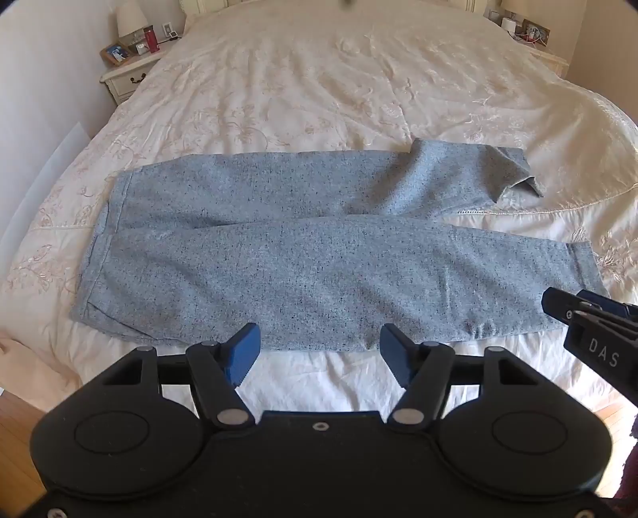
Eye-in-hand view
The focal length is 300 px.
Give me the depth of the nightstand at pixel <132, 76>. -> 1.330 m.
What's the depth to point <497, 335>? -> 0.348 m.
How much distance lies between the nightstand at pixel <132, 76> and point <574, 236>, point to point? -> 2.237 m.
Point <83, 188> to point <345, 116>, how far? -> 0.663 m.
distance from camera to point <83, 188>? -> 0.543 m.
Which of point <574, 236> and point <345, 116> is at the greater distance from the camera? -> Point <345, 116>.
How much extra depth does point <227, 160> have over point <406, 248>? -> 0.108 m.
